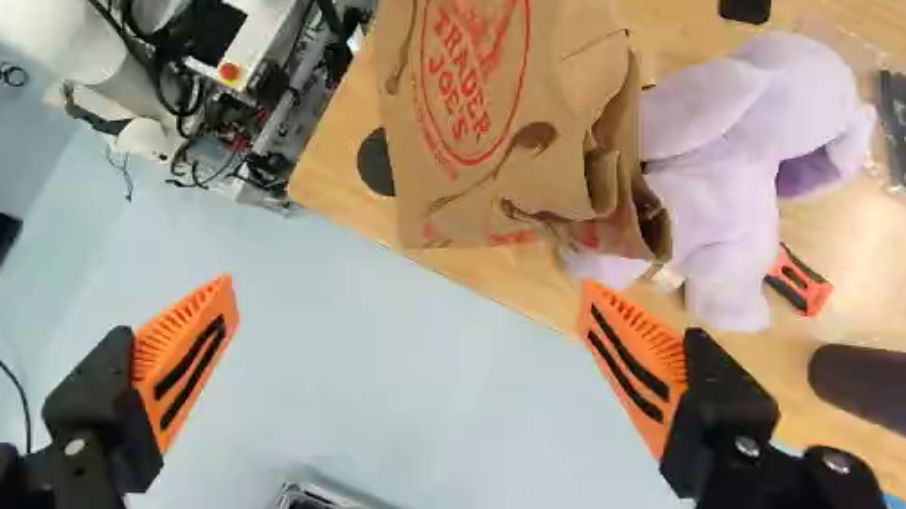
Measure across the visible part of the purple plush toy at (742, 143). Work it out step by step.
Actual size: about 22.8 cm
Endpoints: (672, 263), (804, 39)
Size in pixels = sqrt((804 - 672)^2 + (263 - 39)^2) = 260 px
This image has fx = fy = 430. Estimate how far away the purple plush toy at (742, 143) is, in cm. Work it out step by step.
Distance from the camera = focal length * actual size / size in pixels = 430 * 22.8 / 260 = 37.7 cm
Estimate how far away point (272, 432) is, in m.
1.136
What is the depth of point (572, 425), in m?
1.090
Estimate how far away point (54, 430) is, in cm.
10.1
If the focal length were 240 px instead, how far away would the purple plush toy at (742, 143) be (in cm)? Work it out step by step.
Distance from the camera = focal length * actual size / size in pixels = 240 * 22.8 / 260 = 21.0 cm
